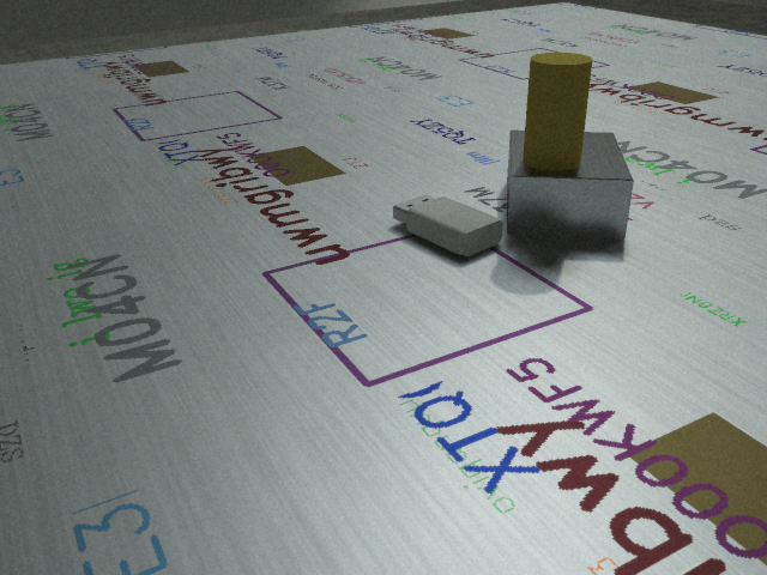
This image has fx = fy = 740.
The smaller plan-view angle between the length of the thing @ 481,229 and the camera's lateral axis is 51°.
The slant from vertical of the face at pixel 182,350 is 90°.
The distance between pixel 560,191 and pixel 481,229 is 1.5 inches.
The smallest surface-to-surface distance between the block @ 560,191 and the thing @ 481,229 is 0.3 inches.
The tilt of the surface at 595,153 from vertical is 90°.
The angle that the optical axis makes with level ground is 29°.
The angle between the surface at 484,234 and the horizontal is 89°.
